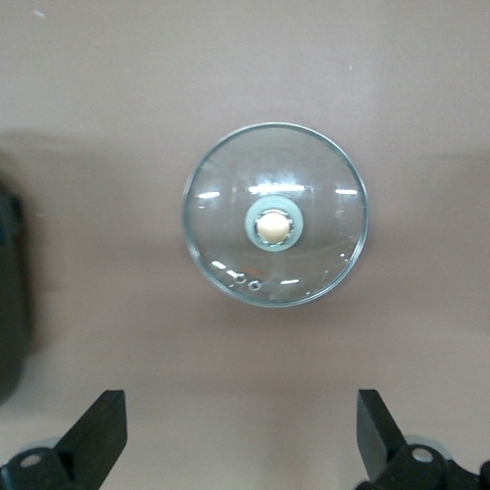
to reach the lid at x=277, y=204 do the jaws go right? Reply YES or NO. YES
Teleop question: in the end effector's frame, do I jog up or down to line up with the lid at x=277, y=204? up
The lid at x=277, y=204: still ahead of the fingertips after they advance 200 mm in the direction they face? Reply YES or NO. YES
